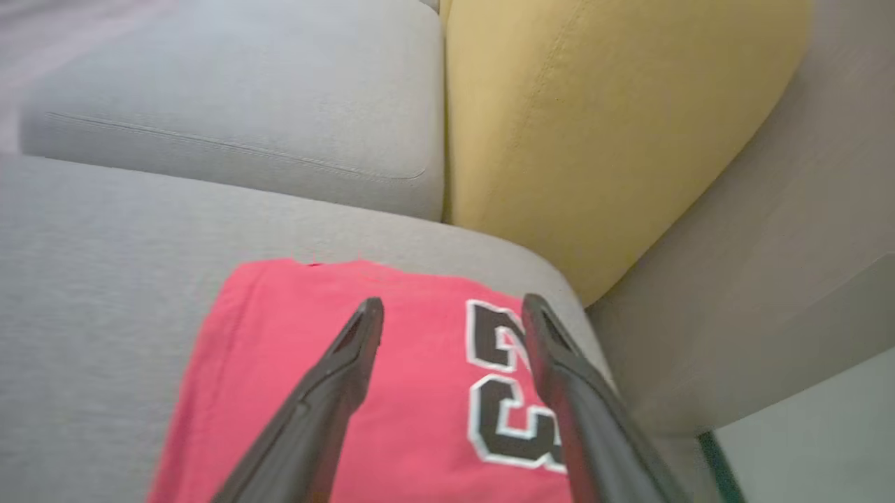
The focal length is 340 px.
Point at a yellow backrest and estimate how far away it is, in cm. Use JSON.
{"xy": [613, 93], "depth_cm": 34.3}
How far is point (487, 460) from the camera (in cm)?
14.8
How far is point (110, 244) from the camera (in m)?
0.239
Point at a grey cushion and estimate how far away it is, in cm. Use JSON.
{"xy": [268, 95], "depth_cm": 47.3}
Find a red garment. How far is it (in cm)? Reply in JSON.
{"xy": [449, 442], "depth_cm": 14.9}
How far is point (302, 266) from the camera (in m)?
0.212
